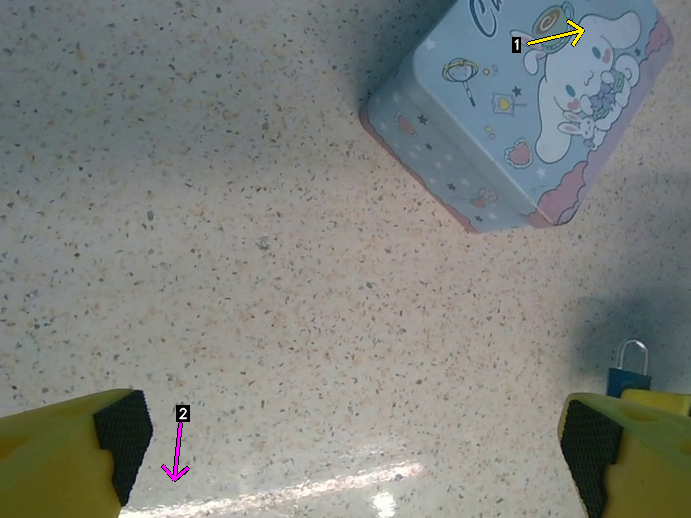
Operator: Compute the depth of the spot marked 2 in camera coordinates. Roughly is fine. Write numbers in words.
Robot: Twenty-three centimetres
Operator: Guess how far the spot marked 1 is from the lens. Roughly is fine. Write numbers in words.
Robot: Twenty-five centimetres
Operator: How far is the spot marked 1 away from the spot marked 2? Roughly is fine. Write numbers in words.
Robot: Thirty-five centimetres
